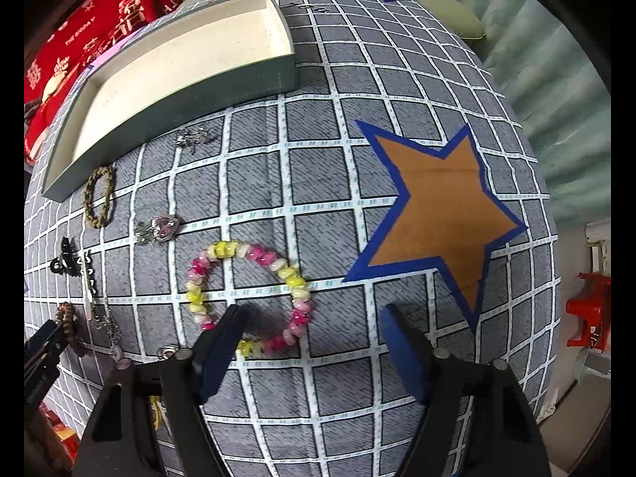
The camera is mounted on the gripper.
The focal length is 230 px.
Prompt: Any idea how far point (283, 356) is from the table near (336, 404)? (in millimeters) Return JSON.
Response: {"estimate_mm": 45}

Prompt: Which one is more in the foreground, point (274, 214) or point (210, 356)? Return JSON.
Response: {"estimate": "point (210, 356)"}

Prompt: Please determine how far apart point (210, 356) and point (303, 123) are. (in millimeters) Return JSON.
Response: {"estimate_mm": 141}

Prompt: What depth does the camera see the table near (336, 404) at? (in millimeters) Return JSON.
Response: {"estimate_mm": 114}

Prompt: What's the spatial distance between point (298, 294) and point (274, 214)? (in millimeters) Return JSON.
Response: {"estimate_mm": 47}

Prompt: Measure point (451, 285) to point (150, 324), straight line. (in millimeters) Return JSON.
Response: {"estimate_mm": 200}

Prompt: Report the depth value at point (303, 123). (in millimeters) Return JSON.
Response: {"estimate_mm": 133}

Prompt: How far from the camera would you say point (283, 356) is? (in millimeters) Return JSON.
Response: {"estimate_mm": 118}

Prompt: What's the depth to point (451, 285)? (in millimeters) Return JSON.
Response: {"estimate_mm": 123}

